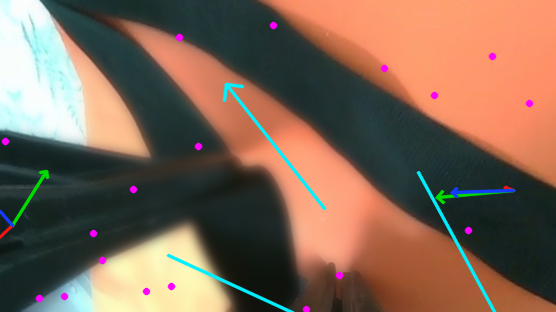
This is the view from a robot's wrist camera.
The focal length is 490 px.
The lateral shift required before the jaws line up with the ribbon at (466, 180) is 2.9 cm to the right.
